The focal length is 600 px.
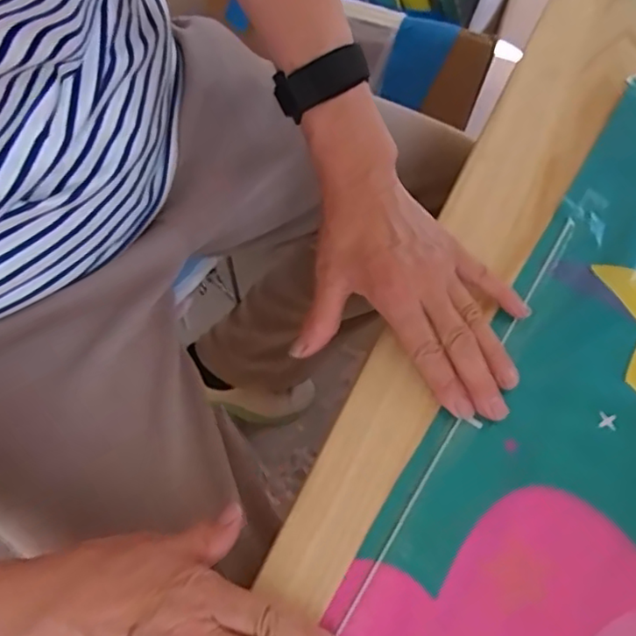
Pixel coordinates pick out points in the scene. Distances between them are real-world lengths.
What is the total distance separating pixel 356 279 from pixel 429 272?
4.8 centimetres

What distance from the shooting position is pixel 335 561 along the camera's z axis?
0.355m

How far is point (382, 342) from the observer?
41.2 cm

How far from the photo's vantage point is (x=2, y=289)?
0.340 metres

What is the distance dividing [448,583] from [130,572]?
0.181 metres

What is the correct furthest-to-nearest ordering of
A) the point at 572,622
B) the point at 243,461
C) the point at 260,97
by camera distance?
the point at 260,97
the point at 243,461
the point at 572,622

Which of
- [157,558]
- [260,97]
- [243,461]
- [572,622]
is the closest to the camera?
[157,558]

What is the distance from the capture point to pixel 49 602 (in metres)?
0.282

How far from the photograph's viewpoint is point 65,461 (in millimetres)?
363

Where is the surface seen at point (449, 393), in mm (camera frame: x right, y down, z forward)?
(84, 49, 391)

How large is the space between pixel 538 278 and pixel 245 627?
0.302 metres

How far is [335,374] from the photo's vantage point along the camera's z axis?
93.4 cm

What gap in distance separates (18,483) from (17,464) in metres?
0.011

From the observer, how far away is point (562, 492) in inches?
14.85

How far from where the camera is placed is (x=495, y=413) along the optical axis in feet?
1.275

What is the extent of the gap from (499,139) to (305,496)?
1.055ft

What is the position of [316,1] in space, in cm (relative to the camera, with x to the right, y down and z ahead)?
(-0.1, -19.1, 35.9)

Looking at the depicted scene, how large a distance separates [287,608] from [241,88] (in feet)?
1.215

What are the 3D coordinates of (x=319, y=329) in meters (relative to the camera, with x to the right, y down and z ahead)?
(0.001, 0.008, 0.408)

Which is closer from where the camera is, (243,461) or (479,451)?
(479,451)

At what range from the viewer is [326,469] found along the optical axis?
379 millimetres

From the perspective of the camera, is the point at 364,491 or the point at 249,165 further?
the point at 249,165

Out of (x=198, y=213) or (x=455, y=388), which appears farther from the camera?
(x=198, y=213)
